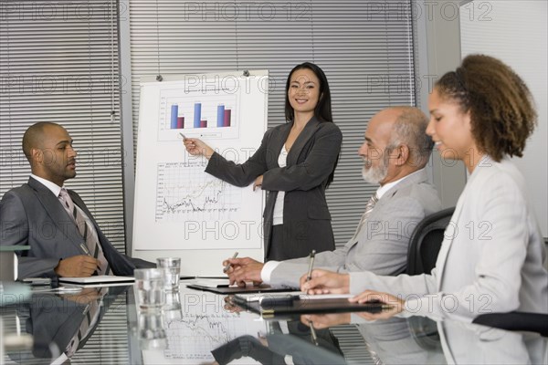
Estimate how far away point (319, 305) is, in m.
1.809
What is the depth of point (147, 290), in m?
1.848
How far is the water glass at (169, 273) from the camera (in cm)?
241.4
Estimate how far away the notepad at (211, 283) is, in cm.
298.0
